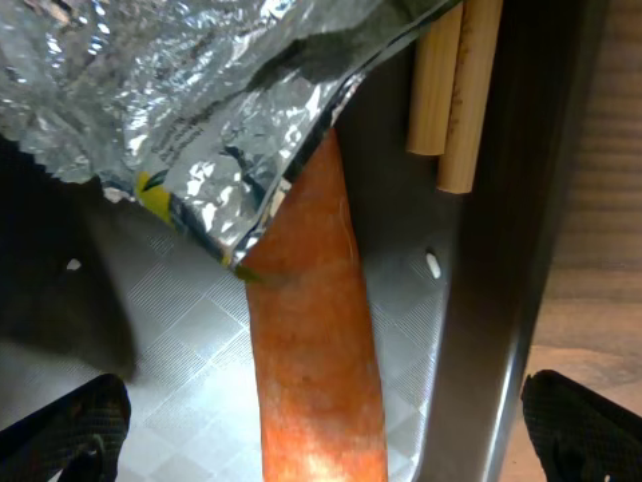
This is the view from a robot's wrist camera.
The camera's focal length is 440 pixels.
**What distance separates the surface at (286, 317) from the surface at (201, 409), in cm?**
About 4.8 centimetres.

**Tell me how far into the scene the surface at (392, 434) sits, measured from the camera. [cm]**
About 11.7 centimetres.

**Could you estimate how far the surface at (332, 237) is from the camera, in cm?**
About 7.5 centimetres.

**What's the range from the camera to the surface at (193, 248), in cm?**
About 9.4 centimetres.

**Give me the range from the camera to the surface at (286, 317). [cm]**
About 7.7 centimetres.

